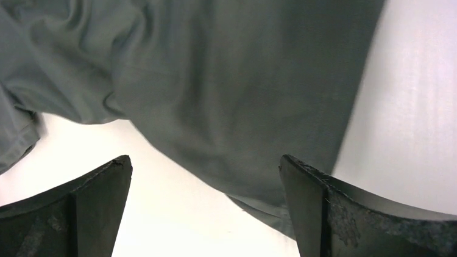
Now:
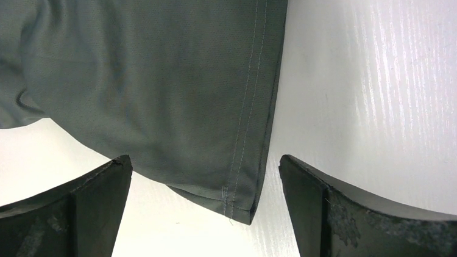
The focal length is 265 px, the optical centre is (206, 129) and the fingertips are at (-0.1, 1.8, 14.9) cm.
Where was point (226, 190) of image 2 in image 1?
[285, 208]
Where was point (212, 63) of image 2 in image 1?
[288, 89]
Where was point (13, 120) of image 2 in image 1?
[93, 118]
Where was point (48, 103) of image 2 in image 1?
[130, 107]
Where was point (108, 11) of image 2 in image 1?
[197, 33]
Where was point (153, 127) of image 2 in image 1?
[222, 141]
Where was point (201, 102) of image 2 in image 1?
[272, 123]
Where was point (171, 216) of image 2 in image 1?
[226, 224]
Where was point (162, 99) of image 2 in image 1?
[235, 116]
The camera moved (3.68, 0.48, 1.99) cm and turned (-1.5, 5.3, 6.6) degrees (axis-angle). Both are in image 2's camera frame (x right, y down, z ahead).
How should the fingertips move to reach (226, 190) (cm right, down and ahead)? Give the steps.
Match in image 1: (285, 208)
Lens distortion: small
Without the rotation = (285, 208) rotated by (1.5, -5.3, -6.6) degrees = (266, 191)
Parallax in x = 266 - 226 = 40 px
Pixels from centre = 266 - 206 = 60 px
Depth = (focal length * move right - pixels from centre * move ahead) / parallax = (265 * 3.68 - 60 * 1.99) / 40 = (975.2 - 119.4) / 40 = 855.8 / 40 = 21.4 cm
Right of the camera = (x - centre x) * depth / focal length = (226 - 206) * 21.4 / 265 = 1.6 cm
Down from the camera = (y - centre y) * depth / focal length = (190 - 129) * 21.4 / 265 = 4.9 cm
Offset = (right, down, depth) - fingertips = (1.6, 4.9, 21.4) - (-0.1, 1.8, 14.9) = (1.7, 3.1, 6.5) cm
Between the fingers? no
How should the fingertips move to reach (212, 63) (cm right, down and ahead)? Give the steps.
Match in image 1: (288, 89)
Lens distortion: small
Without the rotation = (288, 89) rotated by (1.5, -5.3, -6.6) degrees = (257, 75)
Parallax in x = 257 - 212 = 45 px
Pixels from centre = 257 - 206 = 51 px
Depth = (focal length * move right - pixels from centre * move ahead) / parallax = (265 * 3.68 - 51 * 1.99) / 45 = (975.2 - 101.49) / 45 = 873.71 / 45 = 19.4 cm
Right of the camera = (x - centre x) * depth / focal length = (212 - 206) * 19.4 / 265 = 0.4 cm
Down from the camera = (y - centre y) * depth / focal length = (63 - 129) * 19.4 / 265 = -4.8 cm
Offset = (right, down, depth) - fingertips = (0.4, -4.8, 19.4) - (-0.1, 1.8, 14.9) = (0.5, -6.6, 4.5) cm
Between the fingers? no
